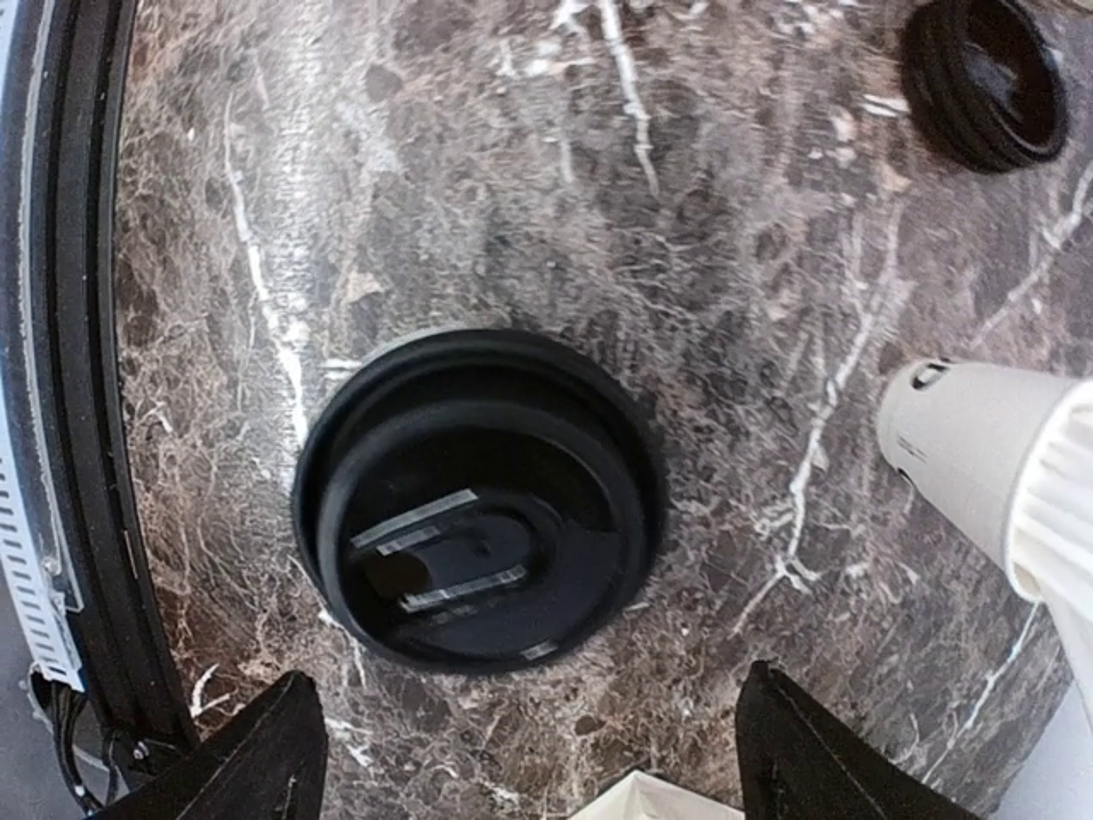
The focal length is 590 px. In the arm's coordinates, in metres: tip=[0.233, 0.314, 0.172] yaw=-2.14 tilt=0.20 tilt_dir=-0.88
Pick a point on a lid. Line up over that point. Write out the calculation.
Lid: at (480, 491)
Where the gripper would land: (523, 604)
Offset right in the image ~ -0.008 m
Offset up in the image ~ 0.029 m
Image right, in the arm's axes = (cos(yaw), sin(yaw)) = (cos(-2.14), sin(-2.14)) = (-0.539, -0.842)
Image up, in the arm's axes = (-sin(yaw), cos(yaw)) = (0.842, -0.539)
Move = offset right * image right + offset up * image up = -0.008 * (-0.539, -0.842) + 0.029 * (0.842, -0.539) = (0.029, -0.009) m
New position = tip + move = (0.233, 0.314) + (0.029, -0.009) = (0.262, 0.305) m
Length of the move = sqrt(0.029**2 + (-0.009)**2) = 0.030 m
Already lined up (within 0.02 m)? 0.030 >= 0.02, so no
